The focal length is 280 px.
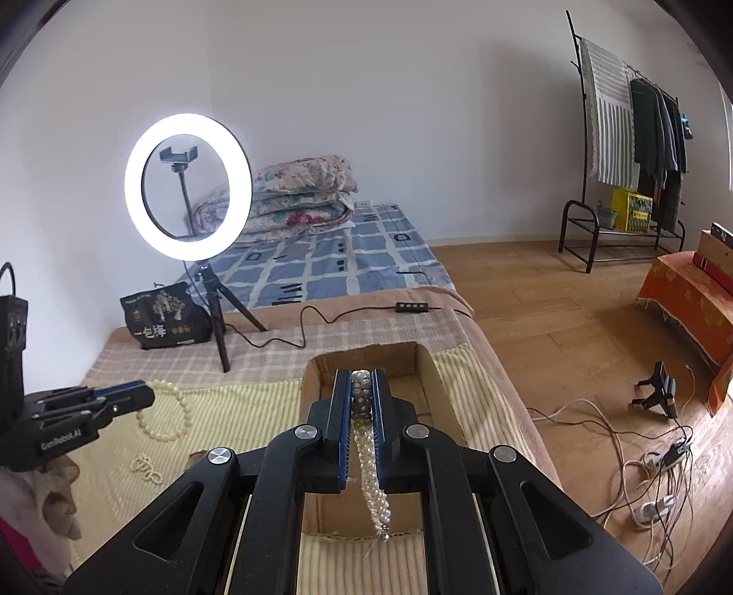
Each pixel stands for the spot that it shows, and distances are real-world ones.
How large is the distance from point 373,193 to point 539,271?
3.461 ft

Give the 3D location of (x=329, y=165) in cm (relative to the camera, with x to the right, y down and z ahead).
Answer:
(-12.7, -56.4, 104.6)

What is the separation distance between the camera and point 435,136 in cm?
138.0

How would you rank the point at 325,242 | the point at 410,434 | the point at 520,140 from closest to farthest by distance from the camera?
1. the point at 410,434
2. the point at 325,242
3. the point at 520,140

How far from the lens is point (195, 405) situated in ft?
1.336

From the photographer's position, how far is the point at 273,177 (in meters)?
1.040

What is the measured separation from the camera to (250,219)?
3.695 ft

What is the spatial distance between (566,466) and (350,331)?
0.651 metres

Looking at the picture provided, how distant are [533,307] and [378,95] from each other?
135.4 cm

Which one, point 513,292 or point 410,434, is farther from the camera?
point 513,292

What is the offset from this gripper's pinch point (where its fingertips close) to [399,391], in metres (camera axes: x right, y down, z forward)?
(0.055, 0.092, 0.269)

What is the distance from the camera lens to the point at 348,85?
1216mm

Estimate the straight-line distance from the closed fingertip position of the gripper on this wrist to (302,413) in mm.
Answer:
225

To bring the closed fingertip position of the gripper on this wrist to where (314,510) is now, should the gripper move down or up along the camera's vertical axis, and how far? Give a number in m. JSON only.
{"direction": "down", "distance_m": 0.189}

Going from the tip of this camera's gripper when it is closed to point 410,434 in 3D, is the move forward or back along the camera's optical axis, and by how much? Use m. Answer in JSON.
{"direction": "back", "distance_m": 0.053}

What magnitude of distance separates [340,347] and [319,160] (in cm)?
87.2

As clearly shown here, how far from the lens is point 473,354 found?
438 millimetres

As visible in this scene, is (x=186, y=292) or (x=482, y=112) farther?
(x=482, y=112)

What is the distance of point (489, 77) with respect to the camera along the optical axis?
1.139 metres

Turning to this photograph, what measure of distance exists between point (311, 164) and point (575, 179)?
5.904 feet

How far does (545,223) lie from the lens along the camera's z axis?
5.349ft

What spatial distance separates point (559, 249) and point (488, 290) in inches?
32.56

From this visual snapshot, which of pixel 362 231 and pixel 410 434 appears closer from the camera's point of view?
pixel 410 434

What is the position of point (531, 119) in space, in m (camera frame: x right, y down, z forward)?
(1.079, -1.170, 1.257)

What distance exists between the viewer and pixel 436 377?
0.347 metres

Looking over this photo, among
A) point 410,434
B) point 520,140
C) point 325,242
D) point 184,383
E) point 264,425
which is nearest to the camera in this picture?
point 410,434

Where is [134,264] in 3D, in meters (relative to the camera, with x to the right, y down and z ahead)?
(-0.786, -0.138, 0.738)
